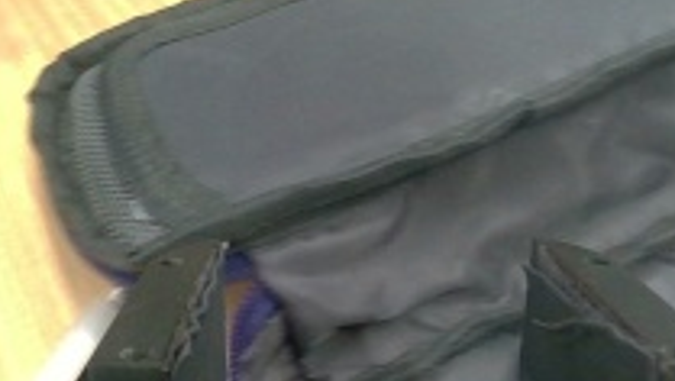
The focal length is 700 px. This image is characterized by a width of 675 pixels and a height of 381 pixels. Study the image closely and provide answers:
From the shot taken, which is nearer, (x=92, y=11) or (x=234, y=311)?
(x=234, y=311)

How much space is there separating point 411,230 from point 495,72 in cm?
4.2

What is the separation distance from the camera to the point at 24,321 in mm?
163

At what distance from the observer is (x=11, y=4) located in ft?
0.76

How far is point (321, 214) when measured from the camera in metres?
0.14

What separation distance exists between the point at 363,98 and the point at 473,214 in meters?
0.04

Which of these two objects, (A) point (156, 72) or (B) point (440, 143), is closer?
(B) point (440, 143)

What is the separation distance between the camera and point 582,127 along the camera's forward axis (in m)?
0.16

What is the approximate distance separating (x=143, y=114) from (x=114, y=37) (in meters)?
0.04

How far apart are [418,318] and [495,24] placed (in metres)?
0.08

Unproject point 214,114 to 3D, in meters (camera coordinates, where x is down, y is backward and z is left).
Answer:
(-0.018, -0.167, 0.029)

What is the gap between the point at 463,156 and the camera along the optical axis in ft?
0.51

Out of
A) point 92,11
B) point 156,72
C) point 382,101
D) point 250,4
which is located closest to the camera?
point 382,101

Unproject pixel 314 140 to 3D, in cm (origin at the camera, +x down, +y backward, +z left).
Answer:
(-1.1, -15.4, 0.5)

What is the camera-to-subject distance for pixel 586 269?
89 millimetres

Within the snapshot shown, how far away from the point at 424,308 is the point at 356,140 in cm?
3.9

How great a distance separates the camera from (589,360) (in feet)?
0.26

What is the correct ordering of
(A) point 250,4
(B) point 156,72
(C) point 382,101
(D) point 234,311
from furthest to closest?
(A) point 250,4 > (B) point 156,72 > (C) point 382,101 > (D) point 234,311

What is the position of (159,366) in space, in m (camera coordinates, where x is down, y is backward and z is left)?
(0.017, -0.067, 0.017)

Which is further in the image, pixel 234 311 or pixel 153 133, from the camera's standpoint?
pixel 153 133

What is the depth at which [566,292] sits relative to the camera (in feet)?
0.28

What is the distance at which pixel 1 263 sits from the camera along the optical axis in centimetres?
17.3
